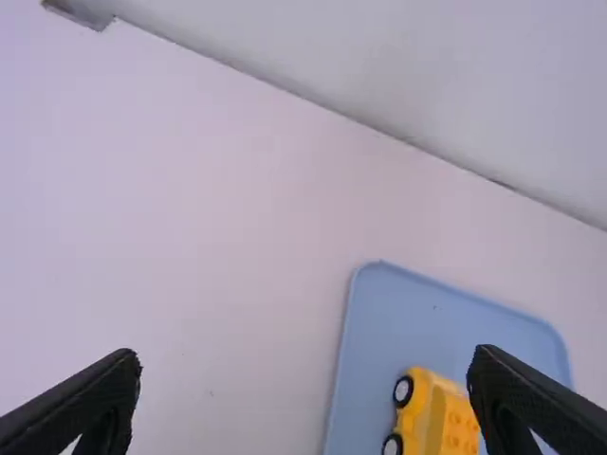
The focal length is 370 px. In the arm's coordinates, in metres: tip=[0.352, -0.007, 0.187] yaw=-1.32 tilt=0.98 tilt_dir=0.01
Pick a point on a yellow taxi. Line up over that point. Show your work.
Yellow taxi: at (432, 417)
Going straight down, the gripper lands at: (210, 407)
Error right in the picture ≈ 0.165 m
Error up in the picture ≈ -0.007 m
Picture right, in the arm's axes = (cos(yaw), sin(yaw)) = (cos(-1.32), sin(-1.32)) = (0.248, -0.969)
Picture up, in the arm's axes = (-sin(yaw), cos(yaw)) = (0.969, 0.248)
Move = error right × picture right + error up × picture up = 0.165 × (0.248, -0.969) + (-0.007) × (0.969, 0.248) = (0.034, -0.162) m
Goal = tip + move = (0.352, -0.007) + (0.034, -0.162) = (0.386, -0.169) m
Distance to move = √(0.034² + (-0.162)²) = 0.166 m
Lined up to begin with (within 0.02 m)? 0.166 ≥ 0.02, so no
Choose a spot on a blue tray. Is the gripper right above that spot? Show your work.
Blue tray: at (379, 318)
Going straight down, the gripper lands at: (210, 407)
Error right in the picture ≈ 0.154 m
Error up in the picture ≈ 0.081 m
Picture right, in the arm's axes = (cos(yaw), sin(yaw)) = (cos(-1.32), sin(-1.32)) = (0.248, -0.969)
Picture up, in the arm's axes = (-sin(yaw), cos(yaw)) = (0.969, 0.248)
Move = error right × picture right + error up × picture up = 0.154 × (0.248, -0.969) + 0.081 × (0.969, 0.248) = (0.117, -0.129) m
Goal = tip + move = (0.352, -0.007) + (0.117, -0.129) = (0.469, -0.136) m
Distance to move = √(0.117² + (-0.129)²) = 0.174 m
Lined up (within 0.02 m)? 0.174 ≥ 0.02, so no
